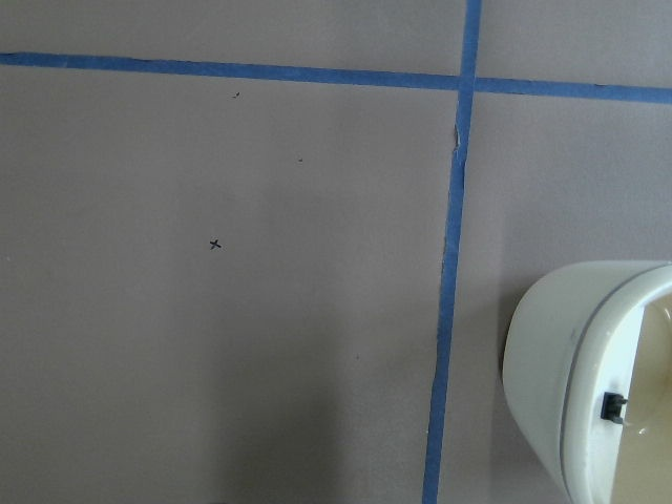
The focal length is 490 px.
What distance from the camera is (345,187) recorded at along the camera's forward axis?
0.342m

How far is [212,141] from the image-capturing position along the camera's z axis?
348 mm

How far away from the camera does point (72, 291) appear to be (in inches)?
14.03

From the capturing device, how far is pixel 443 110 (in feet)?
1.104

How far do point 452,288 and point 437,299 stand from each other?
1.3 cm

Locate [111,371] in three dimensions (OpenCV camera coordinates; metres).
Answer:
(-0.165, 0.089, 0.355)

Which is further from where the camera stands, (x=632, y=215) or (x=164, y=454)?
(x=164, y=454)

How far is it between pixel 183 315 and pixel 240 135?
5.35 inches

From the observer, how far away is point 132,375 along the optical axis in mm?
354

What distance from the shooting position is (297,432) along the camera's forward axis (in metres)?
0.347

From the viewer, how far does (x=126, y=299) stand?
354 mm

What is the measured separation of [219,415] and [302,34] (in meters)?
0.279

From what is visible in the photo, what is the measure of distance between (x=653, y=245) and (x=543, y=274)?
0.076 metres

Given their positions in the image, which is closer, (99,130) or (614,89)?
(614,89)

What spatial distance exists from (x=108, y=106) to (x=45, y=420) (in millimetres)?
236

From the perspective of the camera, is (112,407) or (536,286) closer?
(536,286)

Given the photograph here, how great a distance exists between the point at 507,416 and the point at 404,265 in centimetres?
12.7

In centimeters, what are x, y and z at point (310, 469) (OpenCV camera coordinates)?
(-1.9, 15.7, 34.6)

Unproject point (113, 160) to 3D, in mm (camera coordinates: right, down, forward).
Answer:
(-162, -66, 353)

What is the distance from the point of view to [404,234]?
1.114 feet

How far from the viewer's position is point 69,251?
356mm
